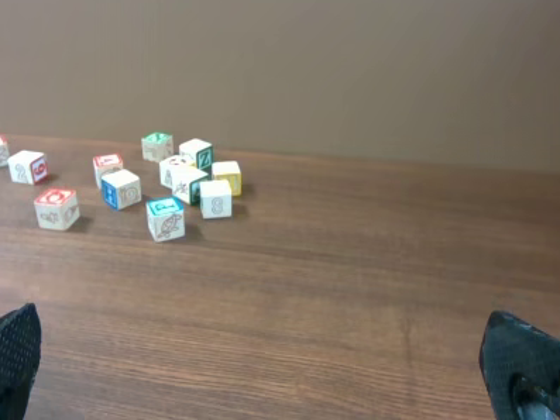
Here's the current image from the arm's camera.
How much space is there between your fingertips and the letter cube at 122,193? ~41.2 centimeters
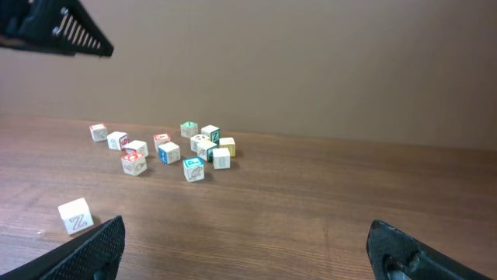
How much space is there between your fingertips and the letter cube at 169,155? ~41.4 centimeters
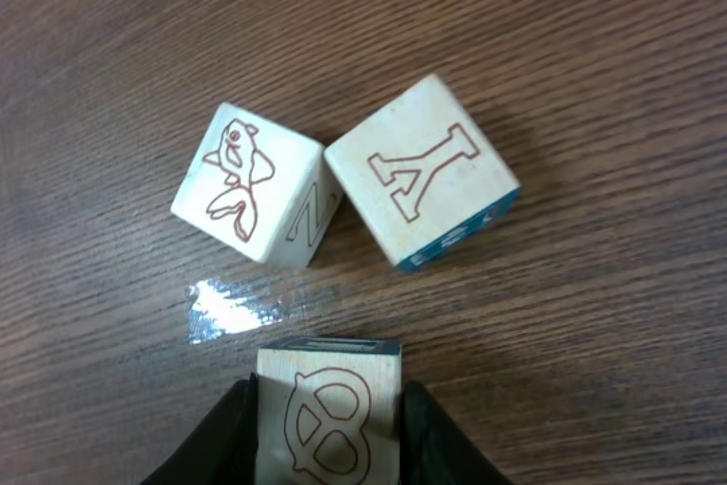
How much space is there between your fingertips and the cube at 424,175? ~5.2 centimeters
